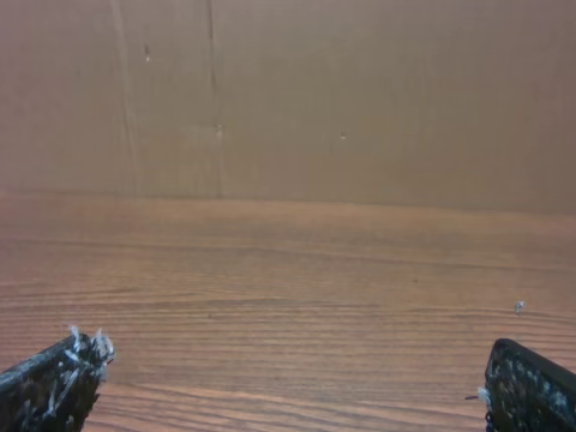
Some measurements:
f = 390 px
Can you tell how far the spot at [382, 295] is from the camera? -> 41.3 cm
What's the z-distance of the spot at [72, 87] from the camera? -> 60.7 cm
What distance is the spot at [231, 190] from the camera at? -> 65.0 cm
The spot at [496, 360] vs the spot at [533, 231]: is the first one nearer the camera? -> Yes
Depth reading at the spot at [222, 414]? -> 28.8 cm
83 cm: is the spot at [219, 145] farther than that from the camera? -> No
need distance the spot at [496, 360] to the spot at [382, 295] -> 33.1 cm
